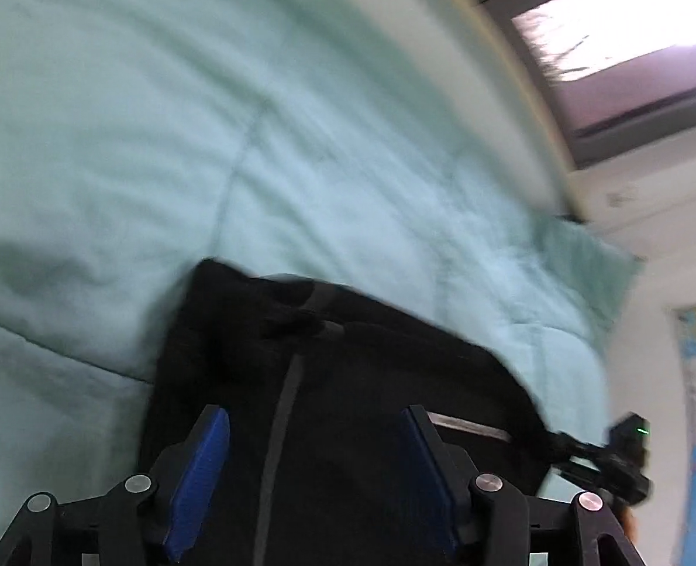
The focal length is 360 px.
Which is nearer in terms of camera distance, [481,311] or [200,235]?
[200,235]

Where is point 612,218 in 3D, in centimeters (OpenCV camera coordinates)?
(77.6, -20.5, 84.1)

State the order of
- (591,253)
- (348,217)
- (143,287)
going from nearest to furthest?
1. (143,287)
2. (348,217)
3. (591,253)

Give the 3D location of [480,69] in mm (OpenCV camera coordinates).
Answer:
(259, -410, 572)

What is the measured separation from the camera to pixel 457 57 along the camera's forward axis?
21.79 inches

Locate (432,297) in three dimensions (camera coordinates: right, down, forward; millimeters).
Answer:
(114, 19, 479)

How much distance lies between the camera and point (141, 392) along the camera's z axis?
18.3 centimetres

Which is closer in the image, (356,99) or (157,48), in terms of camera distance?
(157,48)

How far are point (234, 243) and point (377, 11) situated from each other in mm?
505

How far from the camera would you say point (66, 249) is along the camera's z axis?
0.164m

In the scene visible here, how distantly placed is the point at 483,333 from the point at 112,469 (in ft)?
1.843

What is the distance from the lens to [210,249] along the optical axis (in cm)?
24.5

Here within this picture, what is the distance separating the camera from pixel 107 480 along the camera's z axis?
14.8cm

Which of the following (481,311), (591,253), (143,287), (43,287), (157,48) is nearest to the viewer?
(43,287)

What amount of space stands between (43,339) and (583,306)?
1.037m

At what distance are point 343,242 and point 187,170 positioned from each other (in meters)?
0.172

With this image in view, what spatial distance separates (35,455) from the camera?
0.396 ft

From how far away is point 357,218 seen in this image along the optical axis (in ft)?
1.297

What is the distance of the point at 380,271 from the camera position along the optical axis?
0.400m

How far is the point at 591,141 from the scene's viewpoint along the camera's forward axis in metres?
0.782

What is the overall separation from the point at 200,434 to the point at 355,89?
1.629ft

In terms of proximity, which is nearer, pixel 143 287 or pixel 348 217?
pixel 143 287

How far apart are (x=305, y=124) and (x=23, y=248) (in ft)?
0.987
